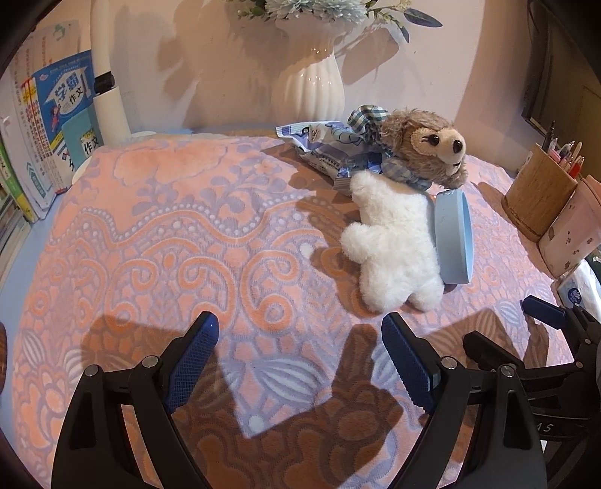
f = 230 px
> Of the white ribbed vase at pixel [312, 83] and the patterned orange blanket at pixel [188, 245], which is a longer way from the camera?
the white ribbed vase
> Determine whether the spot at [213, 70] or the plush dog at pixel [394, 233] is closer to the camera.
the plush dog at pixel [394, 233]
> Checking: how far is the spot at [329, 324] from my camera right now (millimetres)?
125 mm
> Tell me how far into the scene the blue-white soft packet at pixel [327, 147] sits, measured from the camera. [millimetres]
191 mm
